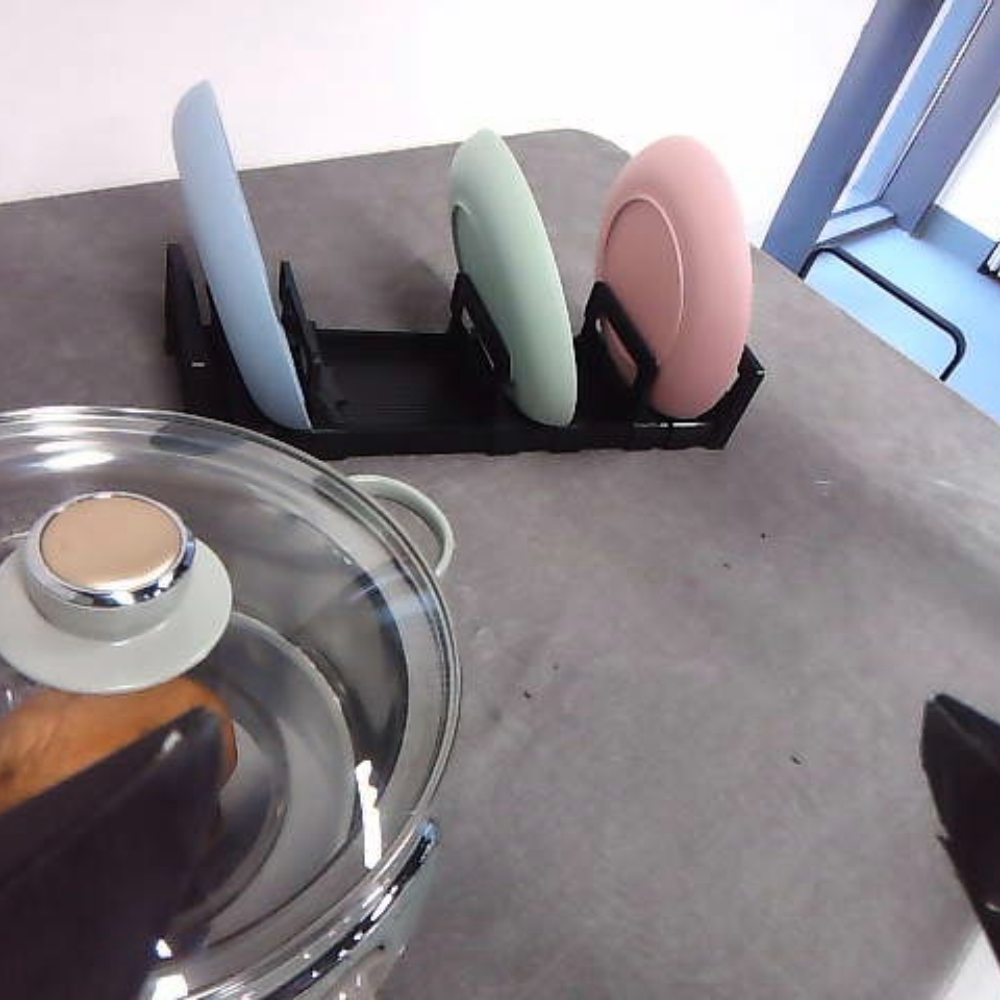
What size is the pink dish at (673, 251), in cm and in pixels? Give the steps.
Real span ~ 17.2 cm
Edges: (633, 158), (730, 386)
Span in pixels = sqrt((730 - 633)**2 + (386 - 158)**2) = 248 px
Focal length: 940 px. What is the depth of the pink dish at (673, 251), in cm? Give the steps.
Depth = focal length * real span / span in pixels = 940 * 17.2 / 248 = 65.2 cm
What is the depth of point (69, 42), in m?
0.662
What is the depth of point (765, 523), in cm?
71.3
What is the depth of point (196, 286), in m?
0.664
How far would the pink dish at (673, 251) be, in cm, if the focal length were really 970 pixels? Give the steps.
Depth = focal length * real span / span in pixels = 970 * 17.2 / 248 = 67.3 cm
